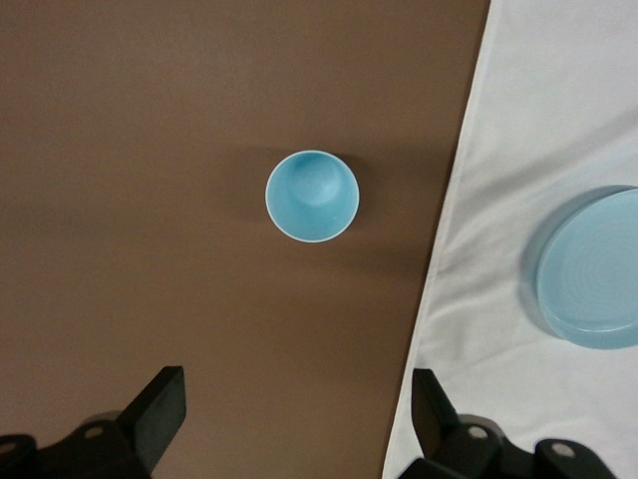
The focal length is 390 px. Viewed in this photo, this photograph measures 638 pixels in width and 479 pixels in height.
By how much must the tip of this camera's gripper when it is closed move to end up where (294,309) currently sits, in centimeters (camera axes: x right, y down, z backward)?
(-2.1, 1.3, -27.5)

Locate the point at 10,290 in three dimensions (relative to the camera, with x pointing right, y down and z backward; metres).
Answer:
(-0.349, 0.053, -0.429)

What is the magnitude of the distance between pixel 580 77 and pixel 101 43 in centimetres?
44.9

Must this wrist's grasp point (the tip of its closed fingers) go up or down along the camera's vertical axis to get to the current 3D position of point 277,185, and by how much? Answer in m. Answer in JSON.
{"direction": "up", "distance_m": 0.115}

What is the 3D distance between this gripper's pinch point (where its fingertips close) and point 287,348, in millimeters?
299

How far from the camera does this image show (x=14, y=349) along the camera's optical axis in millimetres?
453

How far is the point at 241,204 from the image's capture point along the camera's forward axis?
402 mm

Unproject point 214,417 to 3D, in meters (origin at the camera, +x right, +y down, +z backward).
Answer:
(-0.136, 0.220, -0.486)

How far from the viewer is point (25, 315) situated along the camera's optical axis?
43.9 cm

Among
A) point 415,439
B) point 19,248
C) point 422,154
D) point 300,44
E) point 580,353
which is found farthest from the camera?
point 415,439

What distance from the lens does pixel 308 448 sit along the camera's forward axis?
50.3 cm

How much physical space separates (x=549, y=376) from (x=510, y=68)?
0.359m

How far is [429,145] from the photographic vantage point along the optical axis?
0.383 meters

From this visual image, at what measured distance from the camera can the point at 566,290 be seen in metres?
0.426

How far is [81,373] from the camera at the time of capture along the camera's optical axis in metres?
0.464

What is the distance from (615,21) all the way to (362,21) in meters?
0.228

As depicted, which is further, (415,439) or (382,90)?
(415,439)

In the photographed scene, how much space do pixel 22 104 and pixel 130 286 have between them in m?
0.206

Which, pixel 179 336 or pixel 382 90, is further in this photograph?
pixel 179 336

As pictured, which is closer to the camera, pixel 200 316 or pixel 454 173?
pixel 454 173

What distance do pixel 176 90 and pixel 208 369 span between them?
31.3cm

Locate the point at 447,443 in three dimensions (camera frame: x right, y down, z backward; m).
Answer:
(0.033, 0.053, -0.101)

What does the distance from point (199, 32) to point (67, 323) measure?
0.352 m

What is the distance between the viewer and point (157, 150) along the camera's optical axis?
1.258 ft

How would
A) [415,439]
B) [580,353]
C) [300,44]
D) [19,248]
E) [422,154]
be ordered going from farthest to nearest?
[415,439] > [580,353] > [19,248] > [422,154] > [300,44]

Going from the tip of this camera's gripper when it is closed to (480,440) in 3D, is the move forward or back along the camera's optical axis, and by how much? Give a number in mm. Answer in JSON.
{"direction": "back", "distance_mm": 64}

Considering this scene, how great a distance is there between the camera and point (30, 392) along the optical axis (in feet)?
1.547
